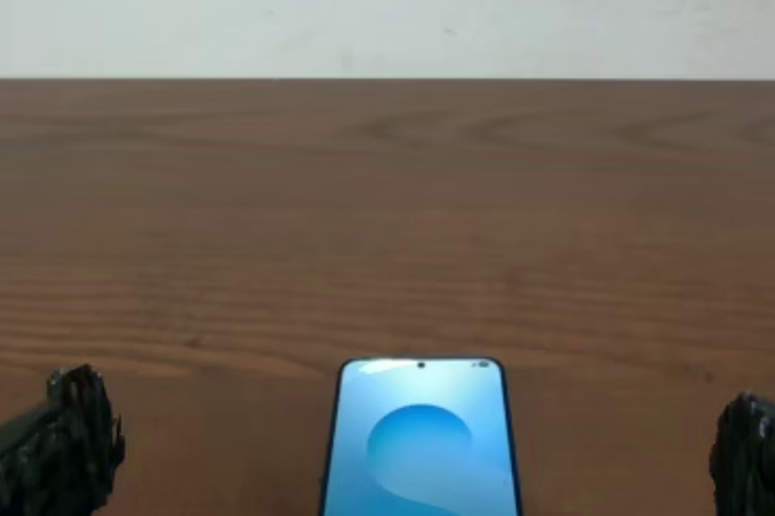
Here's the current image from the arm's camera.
The distance separating the phone near (421, 504) from the fingertips is seven inches.
